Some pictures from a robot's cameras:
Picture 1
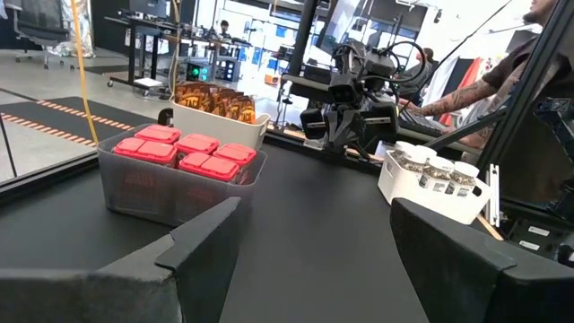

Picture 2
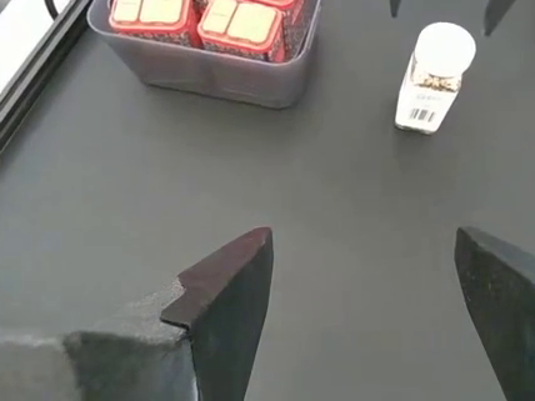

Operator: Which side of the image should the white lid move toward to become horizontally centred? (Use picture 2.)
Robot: left
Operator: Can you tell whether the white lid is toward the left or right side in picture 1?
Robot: right
